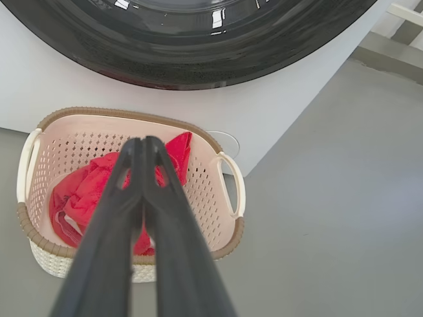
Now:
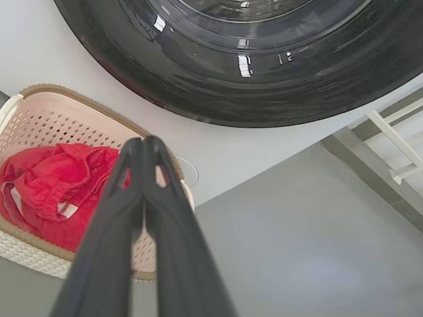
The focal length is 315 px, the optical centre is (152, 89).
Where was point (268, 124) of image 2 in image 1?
[285, 65]
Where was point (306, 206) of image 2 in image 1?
[372, 132]
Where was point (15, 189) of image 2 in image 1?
[67, 216]
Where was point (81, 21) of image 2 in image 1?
[63, 38]
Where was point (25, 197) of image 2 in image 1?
[77, 219]
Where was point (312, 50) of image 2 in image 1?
out of view
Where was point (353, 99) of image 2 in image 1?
[362, 5]
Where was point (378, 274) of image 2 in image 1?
out of view
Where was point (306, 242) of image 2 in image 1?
[384, 168]
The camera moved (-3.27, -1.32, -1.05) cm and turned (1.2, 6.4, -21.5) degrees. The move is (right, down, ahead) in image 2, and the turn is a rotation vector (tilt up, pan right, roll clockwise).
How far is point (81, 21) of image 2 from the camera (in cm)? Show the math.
Match in image 1: (63, 38)
Lens distortion: small
With the camera's turn undone = (63, 38) rotated by (-1.2, -6.4, 21.5) degrees = (50, 6)
Shift in x = 50 - 81 = -31 px
Pixels from centre = 50 - 152 = -102 px
Depth = (focal length * move right - pixels from centre * move ahead) / shift = (315 * (-3.27) - (-102) * (-1.05)) / (-31) = (-1030.05 - 107.1) / (-31) = -1137.15 / (-31) = 36.7 cm
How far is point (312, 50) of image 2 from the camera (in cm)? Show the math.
Match in image 1: out of view, so can't triangulate
Depth by eye: about 35.8 cm
